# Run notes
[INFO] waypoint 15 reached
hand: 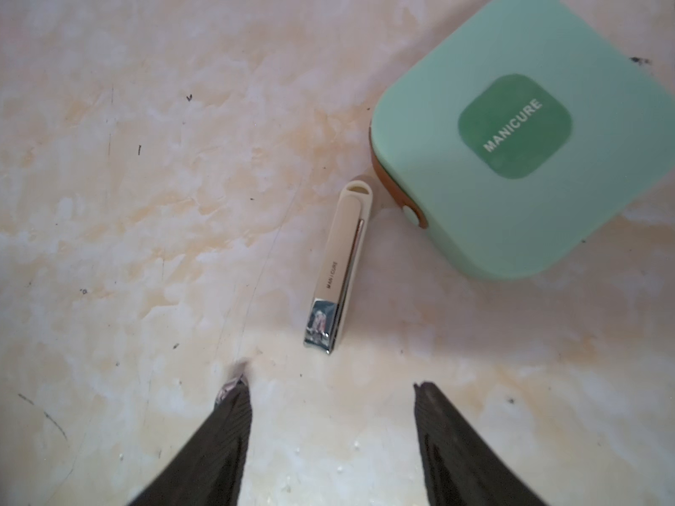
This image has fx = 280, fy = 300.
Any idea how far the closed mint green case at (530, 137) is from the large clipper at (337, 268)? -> 10.8 centimeters
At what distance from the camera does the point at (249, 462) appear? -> 15.4 centimeters
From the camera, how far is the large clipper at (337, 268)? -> 15.7 centimeters
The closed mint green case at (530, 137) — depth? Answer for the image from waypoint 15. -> 13.4 centimeters
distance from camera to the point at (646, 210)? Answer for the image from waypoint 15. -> 14.8 centimeters
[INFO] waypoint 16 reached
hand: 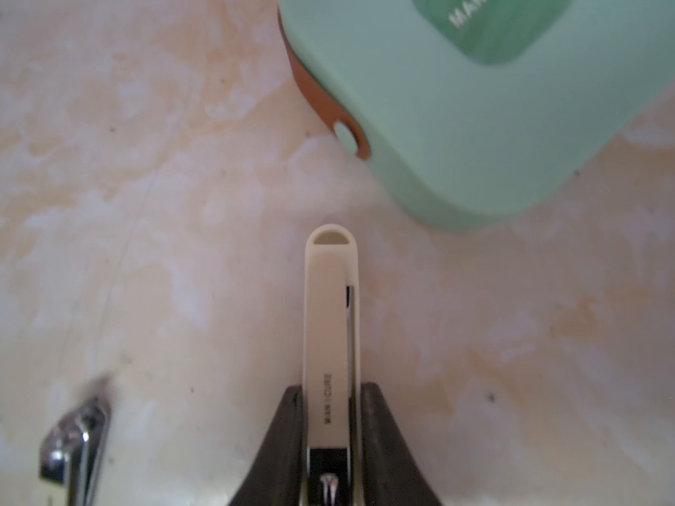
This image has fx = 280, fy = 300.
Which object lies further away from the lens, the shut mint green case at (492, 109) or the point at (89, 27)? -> the point at (89, 27)
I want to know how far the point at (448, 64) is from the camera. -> 8.5 centimeters
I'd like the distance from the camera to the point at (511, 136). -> 8.2 centimeters
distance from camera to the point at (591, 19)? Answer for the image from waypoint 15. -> 16.7 centimeters
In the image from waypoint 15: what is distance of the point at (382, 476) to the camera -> 14.5 centimeters
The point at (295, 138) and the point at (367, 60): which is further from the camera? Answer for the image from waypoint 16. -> the point at (295, 138)
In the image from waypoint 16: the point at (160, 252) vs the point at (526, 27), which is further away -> the point at (160, 252)
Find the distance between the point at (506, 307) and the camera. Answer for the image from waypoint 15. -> 14.9 centimeters
